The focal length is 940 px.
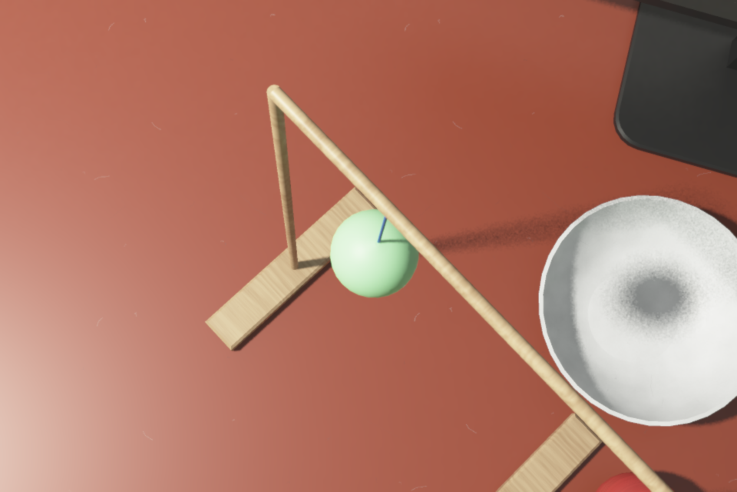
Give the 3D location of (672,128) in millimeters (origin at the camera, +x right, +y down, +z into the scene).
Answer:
(253, -98, 782)

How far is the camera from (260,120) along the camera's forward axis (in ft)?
2.542

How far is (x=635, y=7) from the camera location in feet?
2.676

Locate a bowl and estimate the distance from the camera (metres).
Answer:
(645, 310), 0.753 metres

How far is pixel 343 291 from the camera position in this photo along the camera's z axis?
747 mm

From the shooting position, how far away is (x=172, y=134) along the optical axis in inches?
30.23

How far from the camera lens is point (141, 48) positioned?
78.3 cm

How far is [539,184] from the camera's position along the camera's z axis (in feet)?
2.546

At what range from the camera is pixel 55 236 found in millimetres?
744

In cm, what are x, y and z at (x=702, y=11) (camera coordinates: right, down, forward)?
(25.2, -17.7, 70.9)

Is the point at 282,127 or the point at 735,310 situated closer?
the point at 282,127

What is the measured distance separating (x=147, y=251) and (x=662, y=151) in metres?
0.428

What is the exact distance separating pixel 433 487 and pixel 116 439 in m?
0.244

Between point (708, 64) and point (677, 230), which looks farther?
point (708, 64)

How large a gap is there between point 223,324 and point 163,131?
170mm

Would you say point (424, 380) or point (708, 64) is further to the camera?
point (708, 64)

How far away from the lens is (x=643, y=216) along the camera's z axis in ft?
2.426

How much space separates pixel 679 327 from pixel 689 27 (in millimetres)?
258
